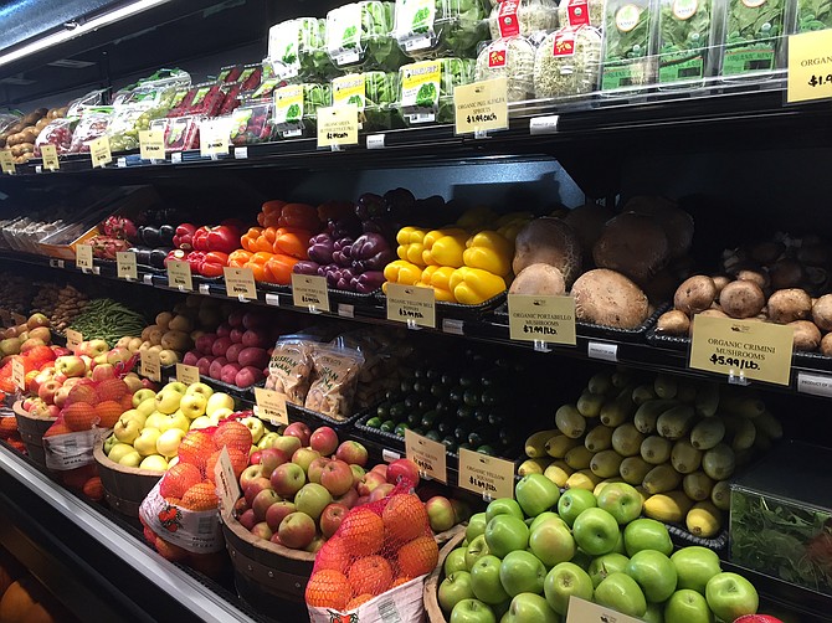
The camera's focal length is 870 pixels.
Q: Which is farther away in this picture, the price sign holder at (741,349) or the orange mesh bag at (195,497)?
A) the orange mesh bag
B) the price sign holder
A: A
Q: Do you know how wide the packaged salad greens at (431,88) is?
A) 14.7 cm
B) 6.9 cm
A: A
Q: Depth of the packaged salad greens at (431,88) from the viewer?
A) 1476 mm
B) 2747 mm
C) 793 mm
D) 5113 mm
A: A
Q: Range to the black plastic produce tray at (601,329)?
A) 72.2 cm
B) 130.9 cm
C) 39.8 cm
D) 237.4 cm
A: B
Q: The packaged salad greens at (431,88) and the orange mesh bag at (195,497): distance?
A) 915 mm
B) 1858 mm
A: A
